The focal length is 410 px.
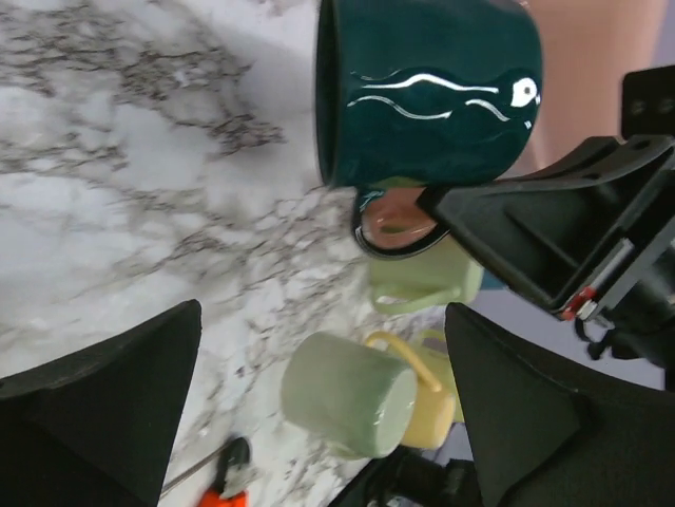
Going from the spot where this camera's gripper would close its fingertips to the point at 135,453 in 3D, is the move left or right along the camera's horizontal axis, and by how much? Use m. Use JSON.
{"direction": "left", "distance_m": 0.044}

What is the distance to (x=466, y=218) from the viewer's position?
0.649 ft

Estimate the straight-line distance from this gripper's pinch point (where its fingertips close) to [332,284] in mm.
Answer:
239

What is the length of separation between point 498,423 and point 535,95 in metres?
0.13

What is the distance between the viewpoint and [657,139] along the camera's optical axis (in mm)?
199

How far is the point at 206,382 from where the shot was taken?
0.900 ft

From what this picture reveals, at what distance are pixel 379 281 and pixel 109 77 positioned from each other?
310 mm

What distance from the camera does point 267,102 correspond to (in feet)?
0.92

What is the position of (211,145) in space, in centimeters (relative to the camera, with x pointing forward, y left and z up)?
(24.6, 7.7, 6.8)

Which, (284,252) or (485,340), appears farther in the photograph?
(284,252)

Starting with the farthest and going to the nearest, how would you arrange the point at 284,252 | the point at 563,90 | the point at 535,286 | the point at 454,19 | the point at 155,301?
1. the point at 563,90
2. the point at 284,252
3. the point at 155,301
4. the point at 535,286
5. the point at 454,19

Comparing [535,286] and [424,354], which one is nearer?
[535,286]

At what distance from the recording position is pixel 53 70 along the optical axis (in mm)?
171

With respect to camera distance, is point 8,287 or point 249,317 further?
point 249,317

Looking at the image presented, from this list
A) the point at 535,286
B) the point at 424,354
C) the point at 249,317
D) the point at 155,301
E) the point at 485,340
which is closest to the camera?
the point at 485,340

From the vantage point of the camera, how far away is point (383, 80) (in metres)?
0.15

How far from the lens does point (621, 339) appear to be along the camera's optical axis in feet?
0.88

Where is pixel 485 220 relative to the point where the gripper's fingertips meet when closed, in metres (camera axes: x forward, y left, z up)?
(0.052, -0.077, 0.037)

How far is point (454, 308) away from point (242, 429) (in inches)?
9.30

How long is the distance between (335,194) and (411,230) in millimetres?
76

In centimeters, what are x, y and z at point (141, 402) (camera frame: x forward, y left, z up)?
(10.4, 5.0, -3.6)

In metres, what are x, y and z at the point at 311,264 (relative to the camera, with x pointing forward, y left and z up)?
(0.354, 0.025, -0.005)

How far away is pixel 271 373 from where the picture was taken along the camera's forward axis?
332 millimetres

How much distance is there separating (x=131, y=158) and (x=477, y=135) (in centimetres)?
16.5

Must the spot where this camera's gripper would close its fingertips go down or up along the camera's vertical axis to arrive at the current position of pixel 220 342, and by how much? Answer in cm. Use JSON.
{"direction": "down", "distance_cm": 3.8}

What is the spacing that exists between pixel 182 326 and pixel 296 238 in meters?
0.20

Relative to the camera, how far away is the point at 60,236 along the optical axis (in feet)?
0.60
